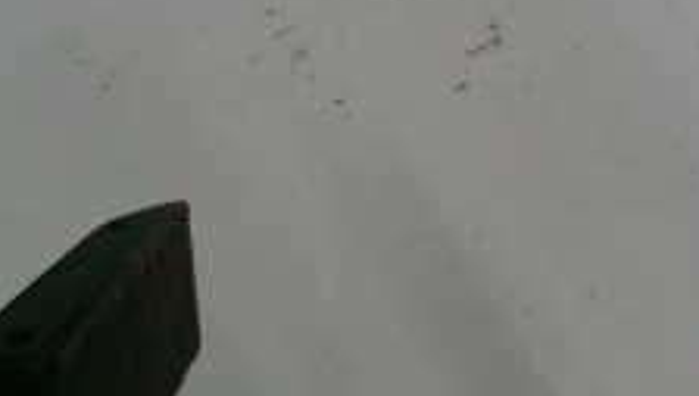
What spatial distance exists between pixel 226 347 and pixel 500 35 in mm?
158

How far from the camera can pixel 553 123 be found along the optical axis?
9.89 inches

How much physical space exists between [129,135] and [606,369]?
0.202 metres

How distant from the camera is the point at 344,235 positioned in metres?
0.254

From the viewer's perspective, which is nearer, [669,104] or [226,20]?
[669,104]

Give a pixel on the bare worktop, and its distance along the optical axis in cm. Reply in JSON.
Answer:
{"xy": [444, 213], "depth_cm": 25.0}

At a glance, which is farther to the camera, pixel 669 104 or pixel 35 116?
pixel 35 116

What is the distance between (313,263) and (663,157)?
13.5cm

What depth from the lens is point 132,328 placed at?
82 millimetres

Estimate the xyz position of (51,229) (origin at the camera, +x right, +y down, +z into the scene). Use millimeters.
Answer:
(-116, 12, 274)

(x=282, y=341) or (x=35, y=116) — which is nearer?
(x=282, y=341)

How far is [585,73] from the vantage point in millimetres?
254

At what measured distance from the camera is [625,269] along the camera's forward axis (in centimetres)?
23.5

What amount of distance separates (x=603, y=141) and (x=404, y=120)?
75 millimetres

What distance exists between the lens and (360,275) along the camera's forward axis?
25.0cm

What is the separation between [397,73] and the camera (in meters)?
0.266

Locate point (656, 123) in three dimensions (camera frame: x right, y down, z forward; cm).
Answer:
(11.5, -2.8, 24.5)

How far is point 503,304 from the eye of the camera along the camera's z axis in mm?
239
